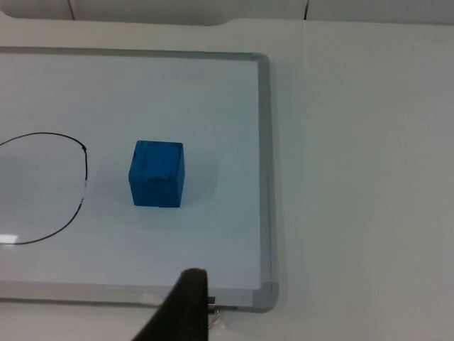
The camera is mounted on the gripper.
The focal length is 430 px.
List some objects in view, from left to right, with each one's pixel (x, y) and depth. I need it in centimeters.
whiteboard: [71, 195]; 47.4 cm
blue cube: [156, 175]; 42.5 cm

